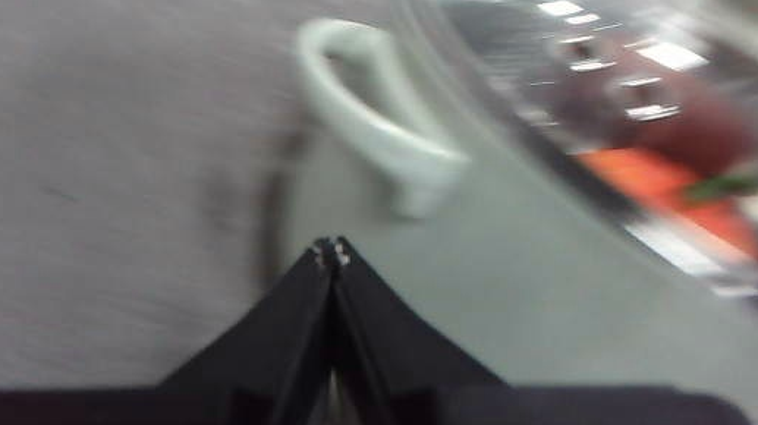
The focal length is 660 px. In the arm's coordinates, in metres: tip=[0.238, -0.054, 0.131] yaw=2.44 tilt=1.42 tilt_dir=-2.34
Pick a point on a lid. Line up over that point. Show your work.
Lid: at (585, 65)
Spot straight below the gripper: below the image
Gap right in the image ≈ 0.124 m
Gap up in the image ≈ 0.190 m
Image right, in the arm's axes = (cos(yaw), sin(yaw)) = (cos(2.44), sin(2.44)) = (-0.764, 0.645)
Image up, in the arm's axes = (-sin(yaw), cos(yaw)) = (-0.645, -0.764)
Move = gap right × image right + gap up × image up = 0.124 × (-0.764, 0.645) + 0.190 × (-0.645, -0.764) = (-0.217, -0.065) m
Target = tip + move = (0.238, -0.054) + (-0.217, -0.065) = (0.021, -0.119) m
Length of the move = √((-0.217)² + (-0.065)²) = 0.227 m
Lined up to begin with (within 0.02 m)? 0.227 ≥ 0.02, so no
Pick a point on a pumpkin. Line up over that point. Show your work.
Pumpkin: at (664, 183)
Spot straight below the gripper: below the image
Gap right in the image ≈ 0.149 m
Gap up in the image ≈ 0.129 m
Image right, in the arm's axes = (cos(yaw), sin(yaw)) = (cos(2.44), sin(2.44)) = (-0.764, 0.645)
Image up, in the arm's axes = (-sin(yaw), cos(yaw)) = (-0.645, -0.764)
Move = gap right × image right + gap up × image up = 0.149 × (-0.764, 0.645) + 0.129 × (-0.645, -0.764) = (-0.197, -0.002) m
Target = tip + move = (0.238, -0.054) + (-0.197, -0.002) = (0.041, -0.056) m
Length of the move = √((-0.197)² + (-0.002)²) = 0.197 m
Lined up to begin with (within 0.02 m)? 0.197 ≥ 0.02, so no
